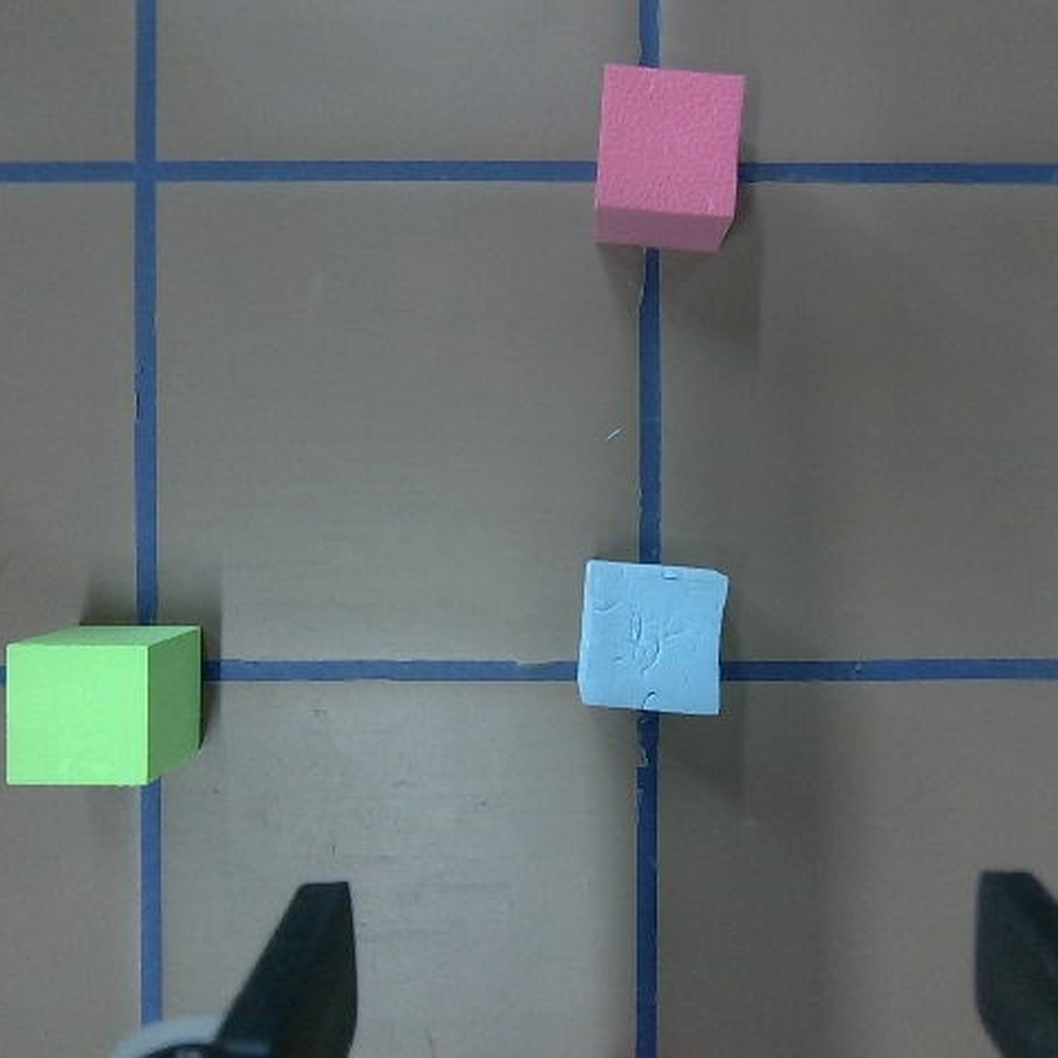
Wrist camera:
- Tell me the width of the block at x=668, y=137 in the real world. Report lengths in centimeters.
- About 5.8 centimeters
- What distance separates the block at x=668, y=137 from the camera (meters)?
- About 0.426 meters
